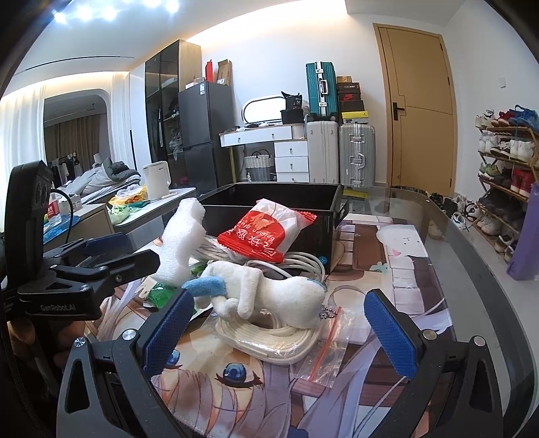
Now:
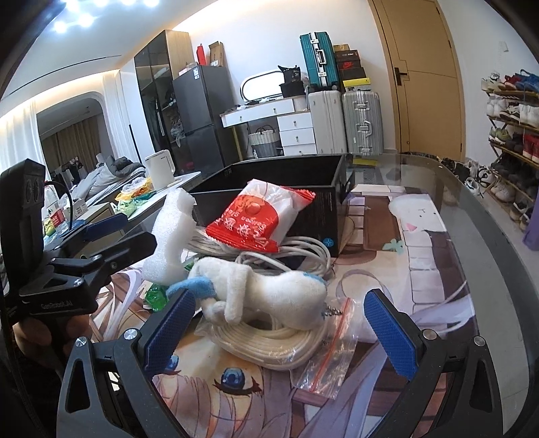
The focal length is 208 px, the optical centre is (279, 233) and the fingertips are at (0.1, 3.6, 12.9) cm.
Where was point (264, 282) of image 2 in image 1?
[273, 284]
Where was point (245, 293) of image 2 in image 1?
[256, 292]
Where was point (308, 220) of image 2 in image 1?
[307, 239]
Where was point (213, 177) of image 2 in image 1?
[222, 192]
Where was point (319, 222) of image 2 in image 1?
[316, 242]
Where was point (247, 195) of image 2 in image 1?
[258, 211]
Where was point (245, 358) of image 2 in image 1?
[249, 352]
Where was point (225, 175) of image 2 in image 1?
[229, 192]
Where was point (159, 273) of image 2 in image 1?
[169, 272]
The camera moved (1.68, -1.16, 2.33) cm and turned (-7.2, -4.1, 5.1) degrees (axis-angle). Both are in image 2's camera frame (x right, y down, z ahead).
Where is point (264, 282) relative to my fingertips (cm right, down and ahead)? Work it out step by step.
In image 1: (273, 284)
Lens distortion: small
Corrected for the turn = (273, 284) rotated by (7.2, 4.1, -5.1) degrees = (291, 257)
Parallax in x = 291 − 264 = 27 px
Pixels from centre = 291 − 279 = 12 px
Depth = (focal length × move right − pixels from centre × move ahead) ÷ parallax = (208 × 1.68 − 12 × 2.33) ÷ 27 = (349.44 − 27.96) ÷ 27 = 321.48 ÷ 27 = 11.9 cm
Right of the camera = (x − centre x) × depth ÷ focal length = (264 − 279) × 11.9 ÷ 208 = -0.9 cm
Down from the camera = (y − centre y) × depth ÷ focal length = (282 − 233) × 11.9 ÷ 208 = 2.8 cm
Offset = (right, down, depth) − fingertips = (-0.9, 2.8, 11.9) − (0.1, 3.6, 12.9) = (-1.0, -0.8, -1.0) cm
Between the fingers? yes
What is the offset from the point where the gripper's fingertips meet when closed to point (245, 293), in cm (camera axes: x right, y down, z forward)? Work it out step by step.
In image 1: (256, 292)
Lens distortion: small
Corrected for the turn = (256, 292) rotated by (7.2, 4.1, -5.1) degrees = (275, 266)
Parallax in x = 275 − 245 = 30 px
Pixels from centre = 275 − 279 = -4 px
Depth = (focal length × move right − pixels from centre × move ahead) ÷ parallax = (208 × 1.68 − (-4) × 2.33) ÷ 30 = (349.44 − (-9.32)) ÷ 30 = 358.76 ÷ 30 = 12.0 cm
Right of the camera ≈ -2.1 cm
Down from the camera ≈ 3.6 cm
Offset = (right, down, depth) − fingertips = (-2.1, 3.6, 12.0) − (0.1, 3.6, 12.9) = (-2.2, 0.0, -0.9) cm
Between the fingers? maybe
